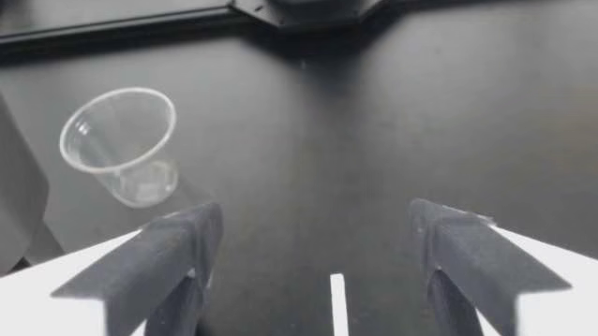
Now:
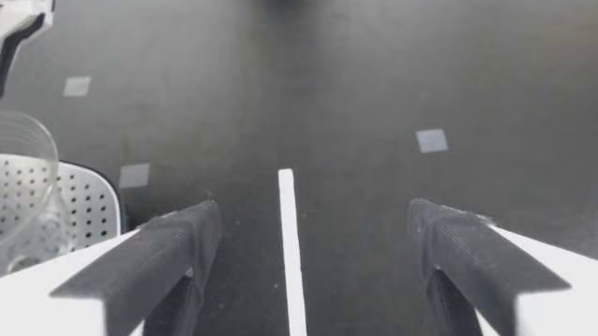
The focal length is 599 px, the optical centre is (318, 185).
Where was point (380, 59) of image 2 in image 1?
[424, 169]
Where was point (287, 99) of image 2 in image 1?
[339, 207]
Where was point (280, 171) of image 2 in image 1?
[333, 277]
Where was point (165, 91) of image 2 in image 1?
[228, 197]
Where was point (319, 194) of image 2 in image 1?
[369, 300]
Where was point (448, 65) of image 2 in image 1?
[489, 175]
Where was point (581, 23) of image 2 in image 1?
out of view
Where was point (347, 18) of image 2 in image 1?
[394, 129]
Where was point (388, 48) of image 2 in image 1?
[432, 158]
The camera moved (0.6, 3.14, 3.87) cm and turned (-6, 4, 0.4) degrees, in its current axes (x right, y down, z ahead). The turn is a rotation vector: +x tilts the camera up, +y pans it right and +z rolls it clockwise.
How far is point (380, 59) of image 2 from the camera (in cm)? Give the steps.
In image 1: (424, 169)
Lens distortion: small
With the camera's turn undone = (424, 169) rotated by (6, -4, -0.4) degrees = (382, 106)
Disparity in y = 106 - 59 = 47 px
Pixels from centre = 106 - 185 = -79 px
Depth = (focal length * move down - pixels from centre * move ahead) / disparity = (599 * 3.14 - (-79) * 3.87) / 47 = (1880.86 - (-305.73)) / 47 = 2186.59 / 47 = 46.5 cm
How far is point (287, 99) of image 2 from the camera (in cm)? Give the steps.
In image 1: (339, 207)
Lens distortion: small
With the camera's turn undone = (339, 207) rotated by (6, -4, -0.4) degrees = (297, 144)
Disparity in y = 144 - 99 = 45 px
Pixels from centre = 144 - 185 = -41 px
Depth = (focal length * move down - pixels from centre * move ahead) / disparity = (599 * 3.14 - (-41) * 3.87) / 45 = (1880.86 - (-158.67)) / 45 = 2039.53 / 45 = 45.3 cm
